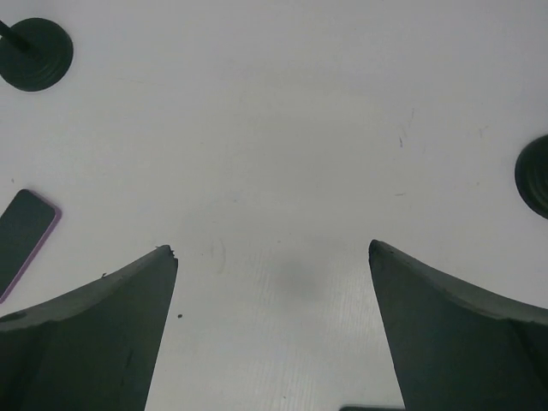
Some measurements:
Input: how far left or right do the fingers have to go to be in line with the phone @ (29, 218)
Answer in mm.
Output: Left 326 millimetres
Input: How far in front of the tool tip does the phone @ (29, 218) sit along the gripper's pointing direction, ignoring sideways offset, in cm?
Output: Approx. 18.9 centimetres
